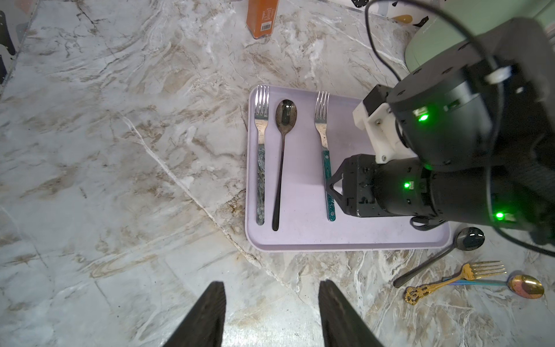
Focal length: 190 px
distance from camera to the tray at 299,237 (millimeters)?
301 millimeters
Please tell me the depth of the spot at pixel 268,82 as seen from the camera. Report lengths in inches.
14.1 inches
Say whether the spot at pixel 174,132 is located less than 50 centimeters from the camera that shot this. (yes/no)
yes
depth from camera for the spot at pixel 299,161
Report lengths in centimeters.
32.9 centimeters
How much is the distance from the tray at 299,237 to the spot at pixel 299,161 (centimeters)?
11.7 centimeters
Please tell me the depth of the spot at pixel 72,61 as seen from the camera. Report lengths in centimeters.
29.1 centimeters
